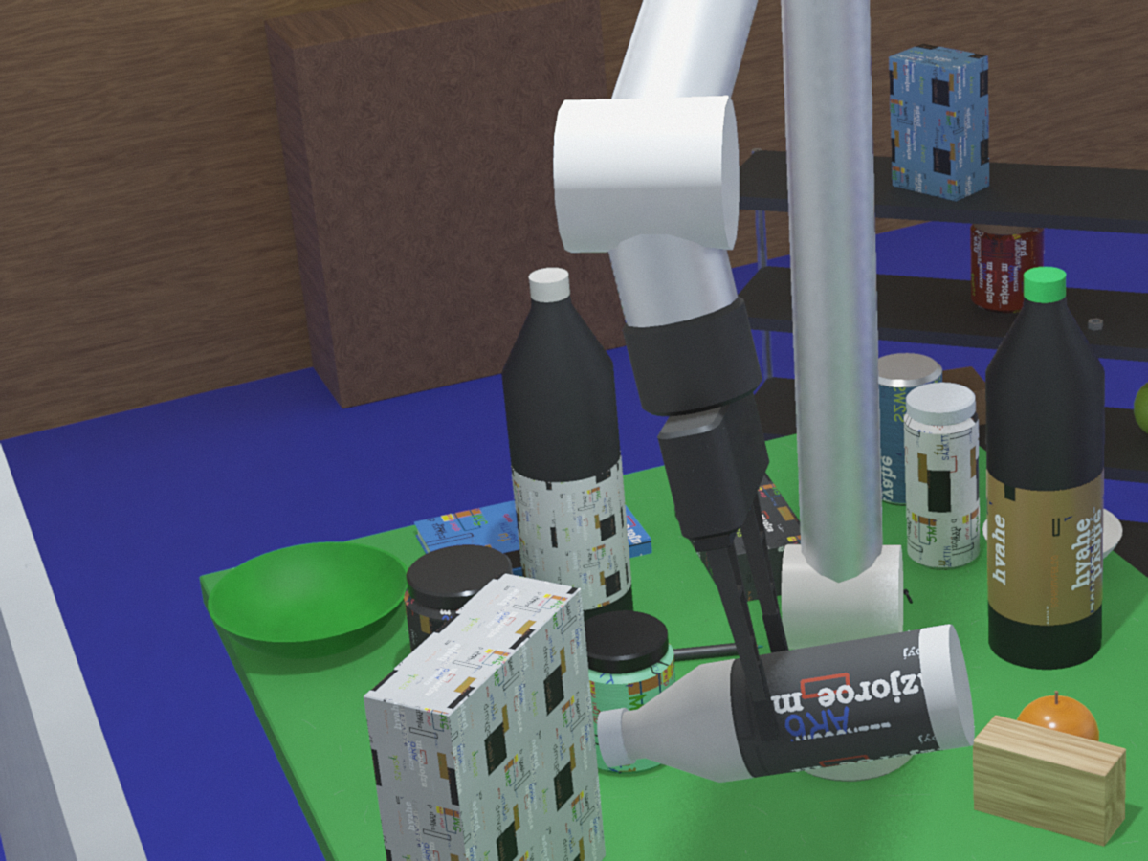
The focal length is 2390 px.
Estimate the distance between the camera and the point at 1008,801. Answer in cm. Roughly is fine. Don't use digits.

one hundred sixty-seven centimetres

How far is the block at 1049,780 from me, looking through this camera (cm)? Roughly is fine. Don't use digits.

one hundred sixty-four centimetres

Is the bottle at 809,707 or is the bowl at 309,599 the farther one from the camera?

the bowl

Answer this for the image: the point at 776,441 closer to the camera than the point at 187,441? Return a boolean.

true

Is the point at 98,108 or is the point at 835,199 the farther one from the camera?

the point at 98,108

